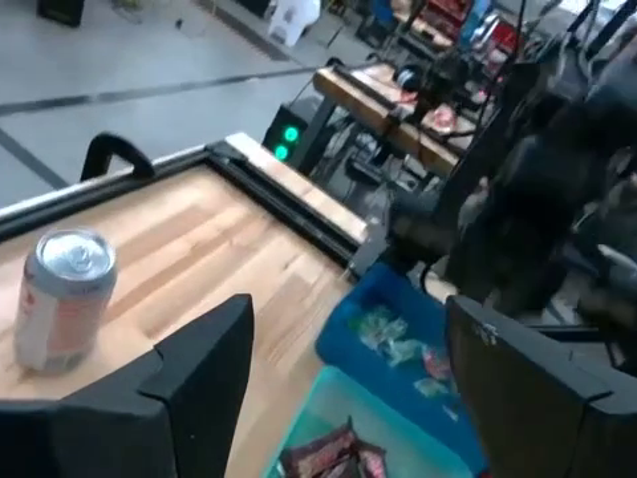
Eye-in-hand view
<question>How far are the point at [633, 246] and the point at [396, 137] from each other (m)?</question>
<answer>~1.96 metres.</answer>
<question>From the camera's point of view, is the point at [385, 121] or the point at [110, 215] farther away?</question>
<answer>The point at [385, 121].</answer>
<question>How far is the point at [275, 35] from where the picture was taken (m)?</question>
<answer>~5.19 metres.</answer>
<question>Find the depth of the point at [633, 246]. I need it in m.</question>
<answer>~2.62 metres.</answer>
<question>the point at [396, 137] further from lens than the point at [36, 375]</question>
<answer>Yep.</answer>
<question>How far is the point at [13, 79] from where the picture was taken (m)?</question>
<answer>~2.15 metres.</answer>
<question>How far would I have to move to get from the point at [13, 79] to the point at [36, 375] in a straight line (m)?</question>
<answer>~2.39 metres.</answer>
